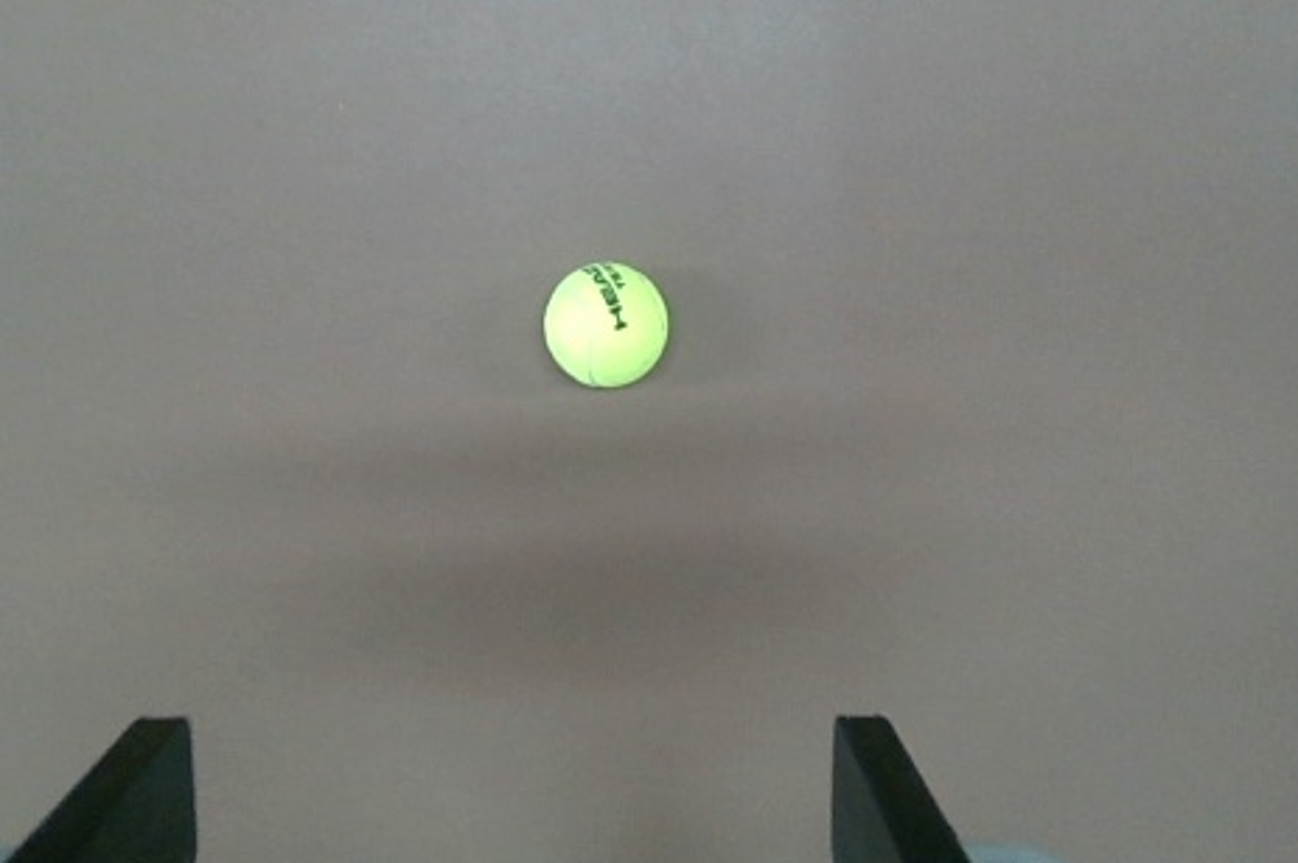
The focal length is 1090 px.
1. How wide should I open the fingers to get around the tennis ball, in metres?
0.064
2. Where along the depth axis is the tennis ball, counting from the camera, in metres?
0.556
